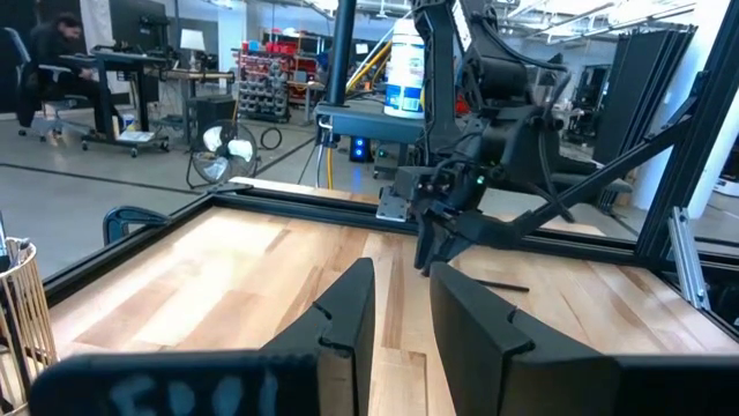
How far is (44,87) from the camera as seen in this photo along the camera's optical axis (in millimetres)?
3488

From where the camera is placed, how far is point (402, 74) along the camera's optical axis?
0.856 meters

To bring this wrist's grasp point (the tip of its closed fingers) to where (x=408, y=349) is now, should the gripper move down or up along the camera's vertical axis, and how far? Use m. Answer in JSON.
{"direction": "down", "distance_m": 0.112}

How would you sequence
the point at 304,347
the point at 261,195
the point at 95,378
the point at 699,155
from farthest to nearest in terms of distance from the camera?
the point at 261,195 → the point at 699,155 → the point at 304,347 → the point at 95,378

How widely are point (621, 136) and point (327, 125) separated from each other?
3.435m

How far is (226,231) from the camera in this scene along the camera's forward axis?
1.787ft

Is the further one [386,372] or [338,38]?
[338,38]

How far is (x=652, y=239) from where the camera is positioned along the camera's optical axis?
56.9 centimetres

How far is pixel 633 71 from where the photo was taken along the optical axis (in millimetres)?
3346

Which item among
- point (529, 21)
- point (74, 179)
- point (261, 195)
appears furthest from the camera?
point (529, 21)

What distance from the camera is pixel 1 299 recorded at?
23.6 centimetres

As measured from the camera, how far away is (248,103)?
474.7 centimetres

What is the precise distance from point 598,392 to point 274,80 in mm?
5152

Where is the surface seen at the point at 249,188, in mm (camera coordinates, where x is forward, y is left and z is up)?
(680, 223, 41)

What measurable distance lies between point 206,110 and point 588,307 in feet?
11.833

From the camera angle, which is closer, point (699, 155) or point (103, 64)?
point (699, 155)

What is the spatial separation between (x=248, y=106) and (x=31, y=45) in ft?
6.778

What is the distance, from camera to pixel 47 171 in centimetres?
293.4

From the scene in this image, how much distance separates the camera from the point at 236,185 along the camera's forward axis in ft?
2.255

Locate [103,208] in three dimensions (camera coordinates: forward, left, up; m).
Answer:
(2.449, 1.783, 0.018)

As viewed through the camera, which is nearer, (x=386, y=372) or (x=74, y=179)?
(x=386, y=372)

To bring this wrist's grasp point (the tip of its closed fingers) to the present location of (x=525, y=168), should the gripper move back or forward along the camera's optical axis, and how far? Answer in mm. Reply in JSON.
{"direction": "forward", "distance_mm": 262}

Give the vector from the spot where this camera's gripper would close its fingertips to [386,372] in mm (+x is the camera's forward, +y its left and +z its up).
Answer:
(213, -1, -121)

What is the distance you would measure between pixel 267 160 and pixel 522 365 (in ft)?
12.534

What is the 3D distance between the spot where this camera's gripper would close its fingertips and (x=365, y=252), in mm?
427

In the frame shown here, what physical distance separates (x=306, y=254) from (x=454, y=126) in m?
0.283

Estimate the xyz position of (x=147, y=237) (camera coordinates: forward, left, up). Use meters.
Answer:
(0.479, 0.291, -0.034)
